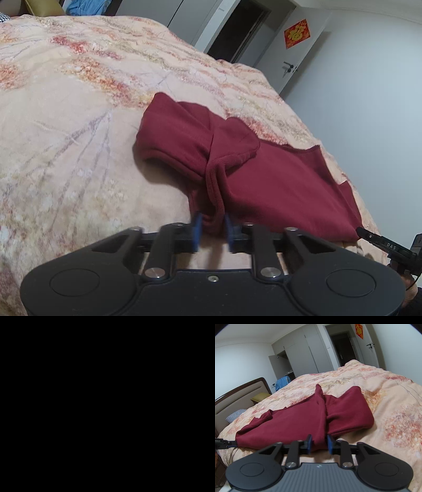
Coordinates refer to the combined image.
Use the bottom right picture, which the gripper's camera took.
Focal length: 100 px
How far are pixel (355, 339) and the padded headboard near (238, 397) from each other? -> about 437 cm
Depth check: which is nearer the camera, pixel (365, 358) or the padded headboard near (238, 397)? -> the padded headboard near (238, 397)
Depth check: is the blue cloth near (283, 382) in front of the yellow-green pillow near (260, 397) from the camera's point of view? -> no
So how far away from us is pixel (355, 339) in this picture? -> about 284 cm
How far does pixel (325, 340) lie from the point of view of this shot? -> about 225 cm
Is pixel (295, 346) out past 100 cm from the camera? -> yes
